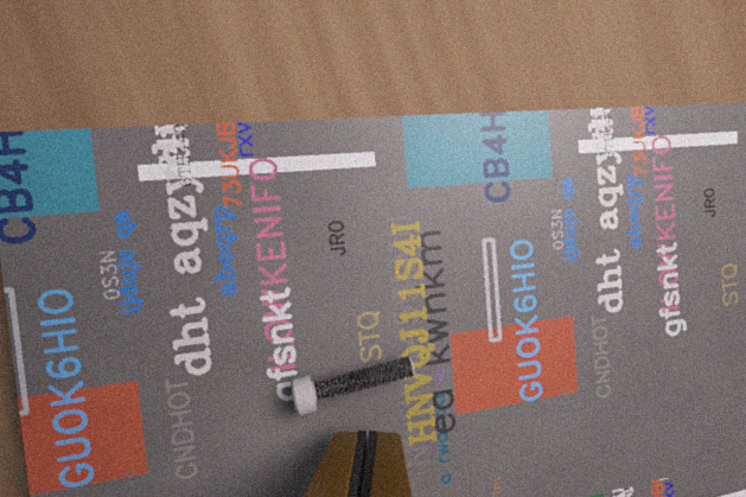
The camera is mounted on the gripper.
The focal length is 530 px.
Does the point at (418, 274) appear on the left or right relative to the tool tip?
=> Horizontally, the point at (418, 274) is offset from the gripper to the right.
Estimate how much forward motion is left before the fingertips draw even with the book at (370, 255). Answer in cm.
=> To be level with the book at (370, 255), the gripper must still advance 1.7 centimeters.
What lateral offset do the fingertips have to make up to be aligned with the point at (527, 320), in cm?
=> The side-to-side move that centers the gripper on the point at (527, 320) is 3.8 centimeters to the right.
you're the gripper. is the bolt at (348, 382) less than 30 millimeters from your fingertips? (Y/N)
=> Y
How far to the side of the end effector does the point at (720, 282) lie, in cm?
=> To line the gripper up with the point at (720, 282), it needs to move 9.3 centimeters to the right.
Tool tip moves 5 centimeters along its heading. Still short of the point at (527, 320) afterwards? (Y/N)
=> N
